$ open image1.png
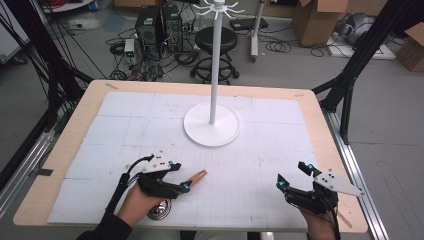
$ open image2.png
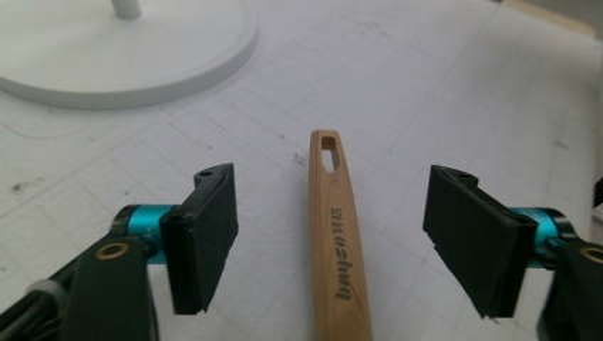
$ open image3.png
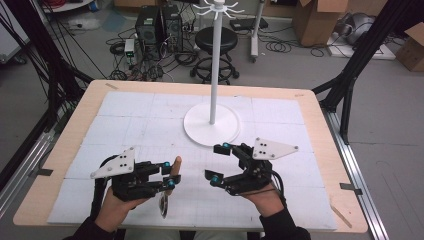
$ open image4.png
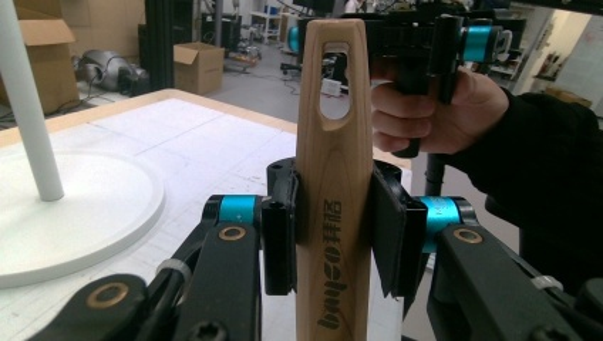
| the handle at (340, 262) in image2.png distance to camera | 12.8 cm |
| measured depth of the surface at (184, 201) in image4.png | 35.6 cm |
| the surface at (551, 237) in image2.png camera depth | 7.3 cm |
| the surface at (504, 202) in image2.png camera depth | 18.7 cm |
